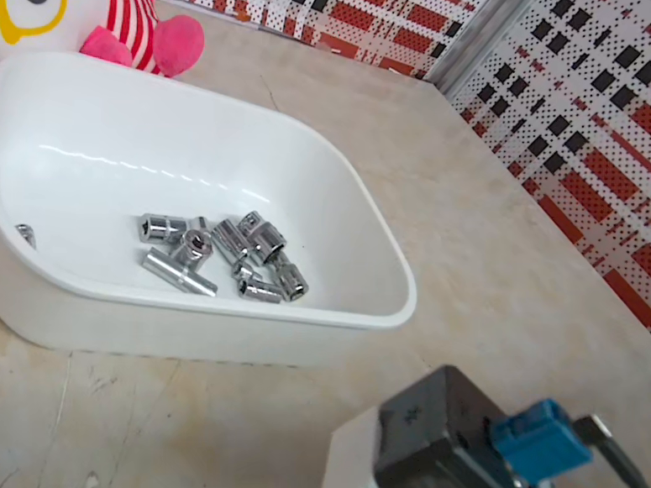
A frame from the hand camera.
measured depth of the spot at [499, 107] (centimeters): 92
the spot at [284, 361] / the spot at [640, 188] distance (centimeters): 62
measured depth of the spot at [284, 361] (centimeters): 33
range to the spot at [475, 272] (centimeters): 57
far object the spot at [437, 18] vs the spot at [28, 218]: spot at [437, 18]
3D distance between the spot at [437, 18] and the spot at [475, 272] (centimeters): 45
farther one between the spot at [294, 336] and the spot at [640, 188]: spot at [640, 188]
